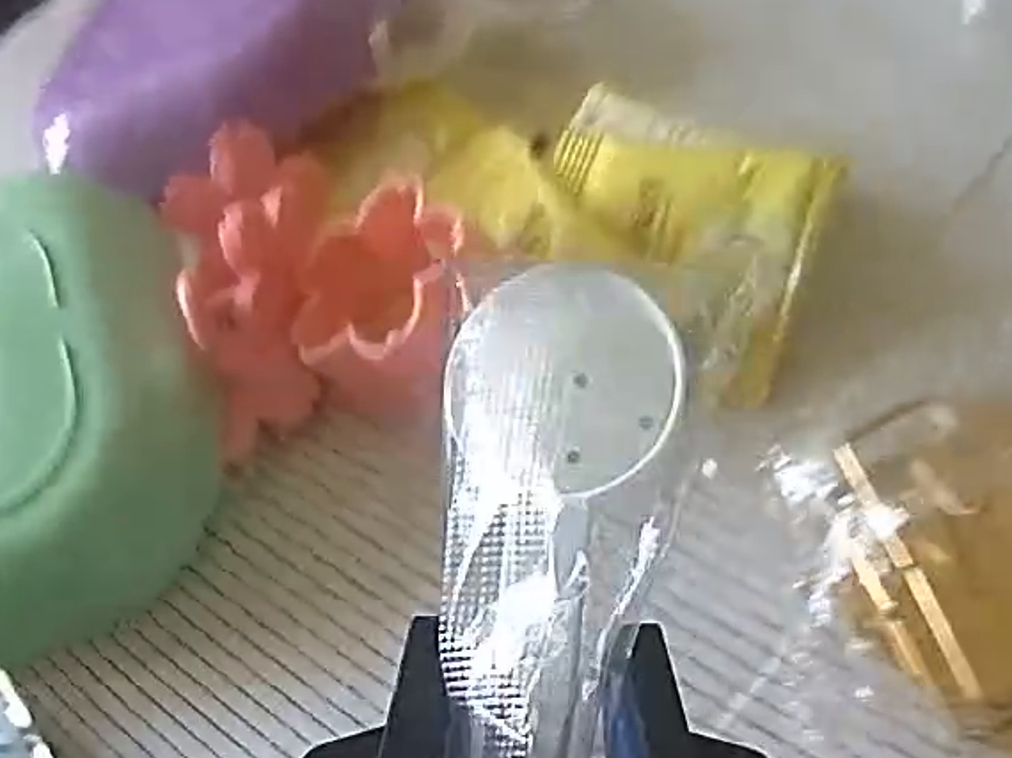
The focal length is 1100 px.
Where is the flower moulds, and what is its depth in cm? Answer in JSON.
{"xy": [316, 283], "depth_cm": 25.1}
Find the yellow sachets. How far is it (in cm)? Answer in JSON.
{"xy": [698, 212], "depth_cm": 24.7}
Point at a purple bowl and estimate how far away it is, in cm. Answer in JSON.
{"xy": [219, 52], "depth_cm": 28.2}
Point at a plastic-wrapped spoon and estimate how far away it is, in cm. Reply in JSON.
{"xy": [556, 425], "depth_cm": 13.9}
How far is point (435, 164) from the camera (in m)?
0.286
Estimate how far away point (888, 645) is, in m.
0.204
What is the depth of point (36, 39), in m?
0.383
